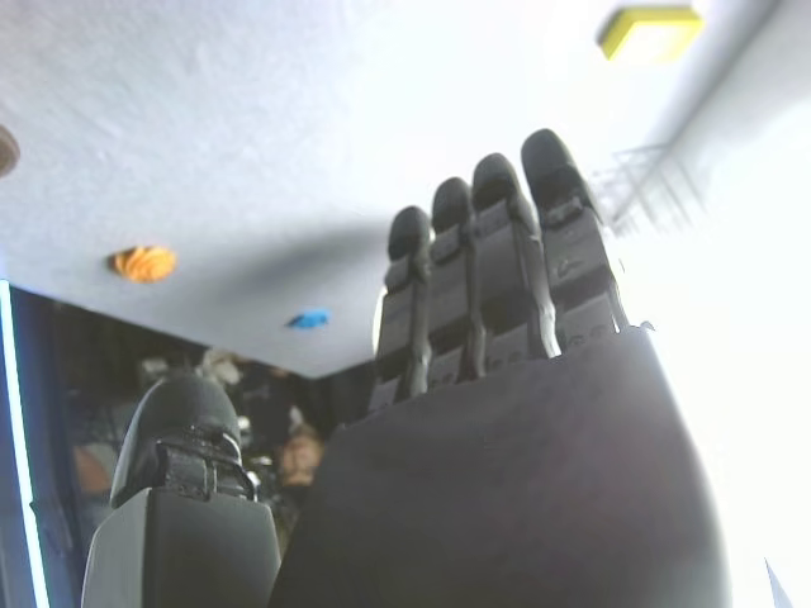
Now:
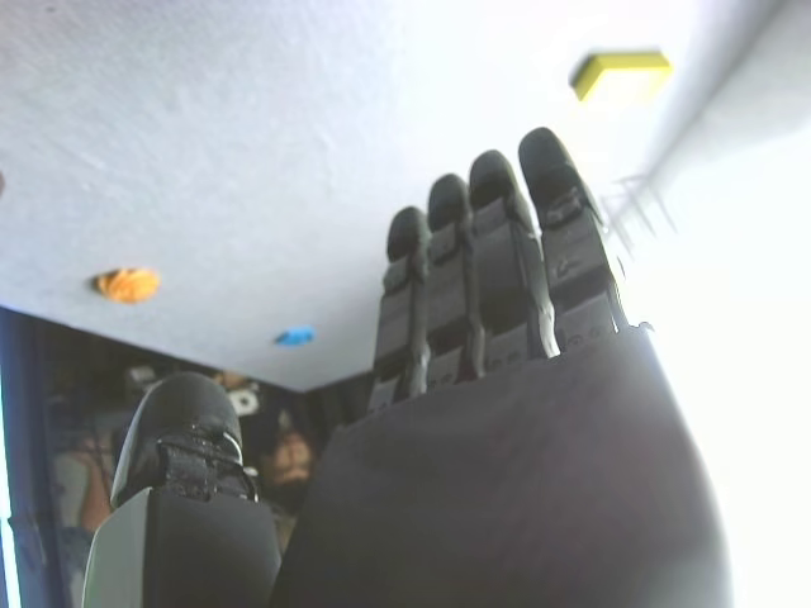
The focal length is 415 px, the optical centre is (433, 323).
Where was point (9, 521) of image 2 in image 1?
[31, 505]
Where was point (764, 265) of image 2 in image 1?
[790, 233]
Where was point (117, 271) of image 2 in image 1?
[133, 249]
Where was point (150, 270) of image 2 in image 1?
[166, 247]
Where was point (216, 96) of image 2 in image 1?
[235, 55]
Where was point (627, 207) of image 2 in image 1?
[650, 176]
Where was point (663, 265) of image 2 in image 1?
[683, 238]
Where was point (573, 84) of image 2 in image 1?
[600, 41]
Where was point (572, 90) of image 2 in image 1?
[598, 48]
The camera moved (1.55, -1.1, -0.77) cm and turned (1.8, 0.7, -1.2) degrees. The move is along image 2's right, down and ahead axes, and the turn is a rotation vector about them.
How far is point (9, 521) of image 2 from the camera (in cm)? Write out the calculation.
Match in image 1: (31, 505)
Lens distortion: too large to triangulate
Depth by eye: about 44.6 cm
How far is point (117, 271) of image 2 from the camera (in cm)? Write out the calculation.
Match in image 1: (133, 249)
Lens distortion: small
Corrected for the turn = (133, 249) rotated by (-1.8, -0.7, 1.2) degrees = (128, 255)
Parallax in y = 255 - 271 = -16 px
Pixels from centre = 255 - 323 = -68 px
Depth = (focal length * move down - pixels from centre * move ahead) / parallax = (415 * (-1.1) - (-68) * (-0.77)) / (-16) = (-456.5 - 52.36) / (-16) = -508.86 / (-16) = 31.8 cm
